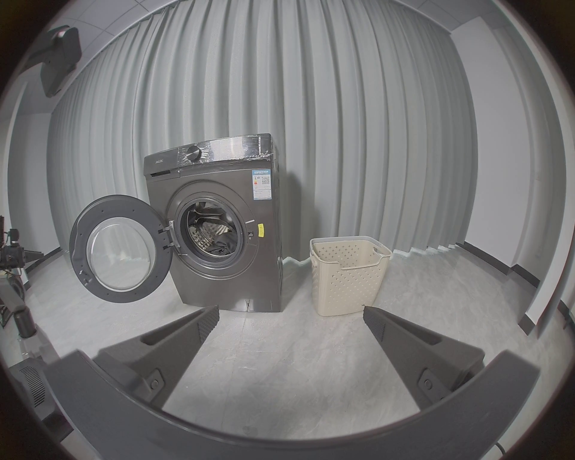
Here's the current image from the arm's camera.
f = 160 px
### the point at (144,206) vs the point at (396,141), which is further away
point at (396,141)

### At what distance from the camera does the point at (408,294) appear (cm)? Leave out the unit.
81.0

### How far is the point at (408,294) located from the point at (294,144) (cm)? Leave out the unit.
125.4

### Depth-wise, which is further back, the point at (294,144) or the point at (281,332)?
point at (294,144)

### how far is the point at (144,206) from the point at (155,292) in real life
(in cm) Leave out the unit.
75.3

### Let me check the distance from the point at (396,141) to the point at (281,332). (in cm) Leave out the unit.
149.8

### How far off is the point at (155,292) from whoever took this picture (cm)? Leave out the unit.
86.1

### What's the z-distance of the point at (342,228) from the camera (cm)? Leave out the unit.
120.1

